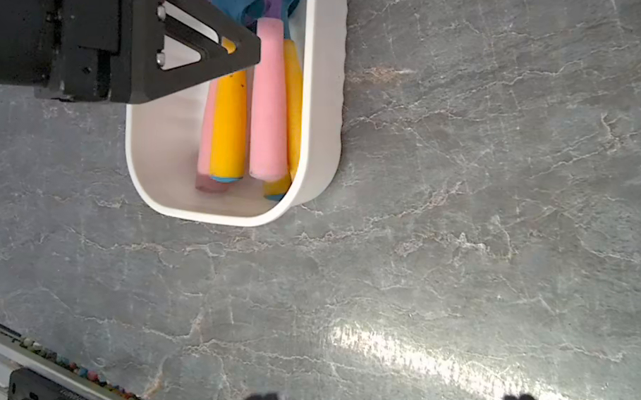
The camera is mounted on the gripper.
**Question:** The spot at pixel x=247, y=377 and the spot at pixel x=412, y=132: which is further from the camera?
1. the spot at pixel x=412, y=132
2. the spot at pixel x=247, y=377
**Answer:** 2

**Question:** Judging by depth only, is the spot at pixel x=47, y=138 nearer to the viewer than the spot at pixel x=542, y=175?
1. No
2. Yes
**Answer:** 1

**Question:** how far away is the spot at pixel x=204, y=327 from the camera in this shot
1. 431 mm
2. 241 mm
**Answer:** 1

